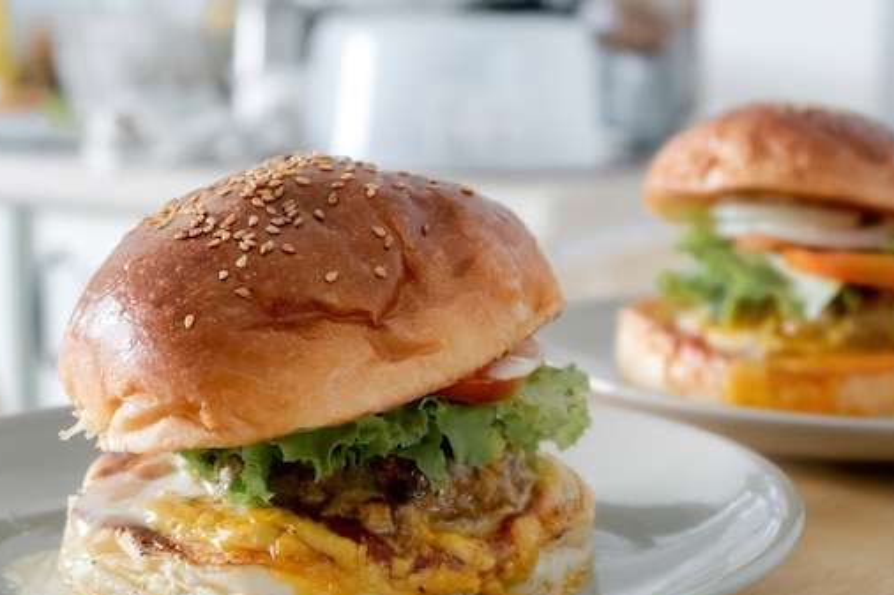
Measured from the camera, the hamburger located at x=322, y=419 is 481 millimeters away.
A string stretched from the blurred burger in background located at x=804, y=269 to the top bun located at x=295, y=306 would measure 238 millimeters.
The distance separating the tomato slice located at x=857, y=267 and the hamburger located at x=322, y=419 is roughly 247 millimeters.
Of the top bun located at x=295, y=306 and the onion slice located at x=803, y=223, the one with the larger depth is the onion slice.
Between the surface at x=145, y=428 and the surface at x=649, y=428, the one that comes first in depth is the surface at x=145, y=428.
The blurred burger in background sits 681 millimeters from the camera.
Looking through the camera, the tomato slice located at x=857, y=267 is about 678 millimeters away.
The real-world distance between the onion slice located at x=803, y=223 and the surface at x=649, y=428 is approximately 123 millimeters.
